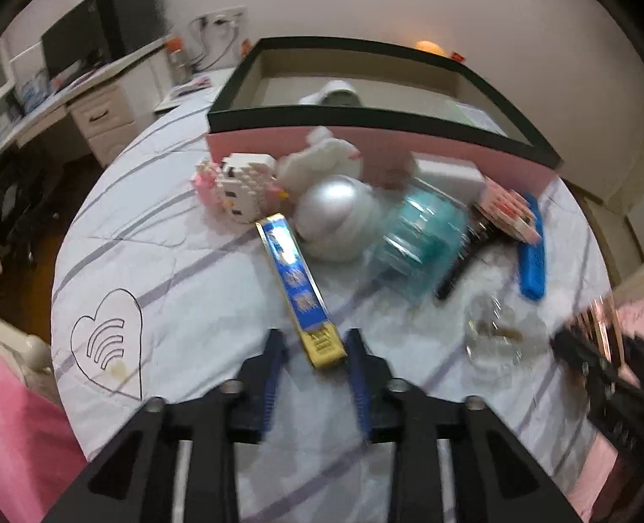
Q1. Camera distance of the spot at (387, 77)? (Unit: cm)
A1. 28.6 centimeters

Q2. Camera distance of the spot at (321, 290)? (Unit: cm)
A2. 13.1 centimeters

Q3. Camera distance of the spot at (280, 86)? (Unit: cm)
A3. 25.2 centimeters

Q4. Camera distance of the spot at (441, 401)? (Unit: cm)
A4. 7.3 centimeters

Q5. Camera distance of the spot at (398, 242)? (Unit: cm)
A5. 11.4 centimeters

Q6. Camera distance of the spot at (309, 339)? (Unit: cm)
A6. 10.8 centimeters

Q7. Tell me how far into the scene the spot at (310, 379) sits, measured from the camera. (Unit: cm)
A7. 10.8 centimeters

Q8. What's the 3D distance the spot at (387, 77) to the spot at (398, 242)? (Unit: cm)
A8. 30.5 centimeters

